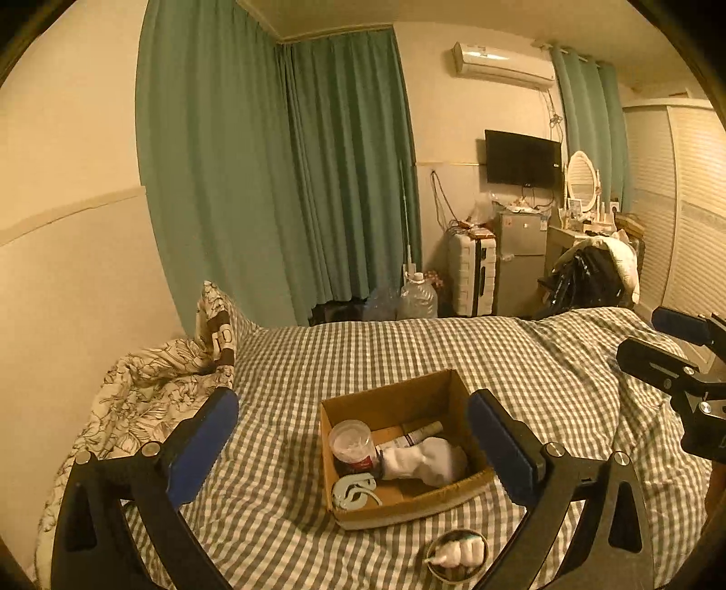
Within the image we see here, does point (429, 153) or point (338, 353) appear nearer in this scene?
point (338, 353)

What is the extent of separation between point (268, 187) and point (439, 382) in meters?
1.483

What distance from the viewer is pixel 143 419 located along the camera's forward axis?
439 mm

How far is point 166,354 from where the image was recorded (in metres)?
0.534

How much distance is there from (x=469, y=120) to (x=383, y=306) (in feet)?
5.426

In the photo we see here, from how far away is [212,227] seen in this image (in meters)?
0.987

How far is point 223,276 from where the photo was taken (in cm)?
108.3

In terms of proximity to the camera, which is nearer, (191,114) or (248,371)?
(248,371)

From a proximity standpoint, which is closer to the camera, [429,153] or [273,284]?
[273,284]

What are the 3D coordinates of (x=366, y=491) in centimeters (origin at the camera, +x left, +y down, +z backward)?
(-2.0, 24.8, -32.8)

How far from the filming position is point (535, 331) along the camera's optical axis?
623mm

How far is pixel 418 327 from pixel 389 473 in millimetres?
430

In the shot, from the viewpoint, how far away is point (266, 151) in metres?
1.467

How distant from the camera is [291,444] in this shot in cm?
44.9

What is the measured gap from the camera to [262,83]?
1.329 meters

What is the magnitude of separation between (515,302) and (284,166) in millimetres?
1978

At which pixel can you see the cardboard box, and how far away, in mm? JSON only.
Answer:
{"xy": [399, 454], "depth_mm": 371}

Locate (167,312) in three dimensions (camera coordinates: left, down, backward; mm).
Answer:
(546, 3, -698)
